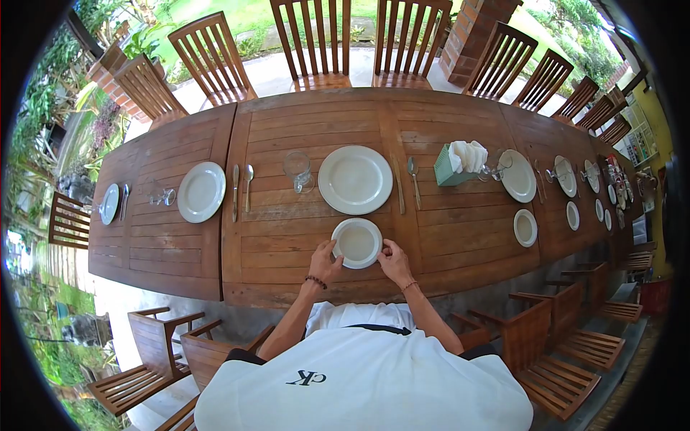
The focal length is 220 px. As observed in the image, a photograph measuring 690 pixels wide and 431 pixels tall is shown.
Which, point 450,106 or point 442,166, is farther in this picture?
point 450,106

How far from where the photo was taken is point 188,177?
66.3 centimetres

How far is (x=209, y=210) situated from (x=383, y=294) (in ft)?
2.032

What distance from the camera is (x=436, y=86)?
175.8 cm

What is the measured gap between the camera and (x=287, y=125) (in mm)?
738

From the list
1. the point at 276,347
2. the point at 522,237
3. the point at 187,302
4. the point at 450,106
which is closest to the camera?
the point at 276,347

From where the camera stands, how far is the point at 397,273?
513 millimetres

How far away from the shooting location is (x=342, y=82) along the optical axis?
47.26 inches

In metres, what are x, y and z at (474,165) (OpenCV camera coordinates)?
(0.372, -0.134, 0.530)

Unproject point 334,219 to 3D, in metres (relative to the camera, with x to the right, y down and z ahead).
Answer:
(-0.022, 0.019, 0.663)

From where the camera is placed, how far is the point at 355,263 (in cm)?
61.2

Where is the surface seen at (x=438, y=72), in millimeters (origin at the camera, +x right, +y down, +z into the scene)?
(950, -1375, 1697)

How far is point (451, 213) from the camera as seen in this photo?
2.164 feet

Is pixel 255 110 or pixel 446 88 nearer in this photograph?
pixel 255 110

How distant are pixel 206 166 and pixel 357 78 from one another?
5.389 feet

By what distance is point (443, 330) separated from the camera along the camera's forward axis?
0.394 m

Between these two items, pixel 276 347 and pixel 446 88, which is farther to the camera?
pixel 446 88

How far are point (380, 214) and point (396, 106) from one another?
43.0 cm

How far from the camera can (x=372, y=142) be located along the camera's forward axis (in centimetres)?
71.8

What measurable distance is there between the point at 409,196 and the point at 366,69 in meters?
1.656

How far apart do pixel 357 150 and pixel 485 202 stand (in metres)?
0.481

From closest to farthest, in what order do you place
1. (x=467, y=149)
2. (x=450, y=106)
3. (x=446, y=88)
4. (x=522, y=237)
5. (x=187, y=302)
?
(x=467, y=149)
(x=522, y=237)
(x=450, y=106)
(x=187, y=302)
(x=446, y=88)

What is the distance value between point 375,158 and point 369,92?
1.016ft
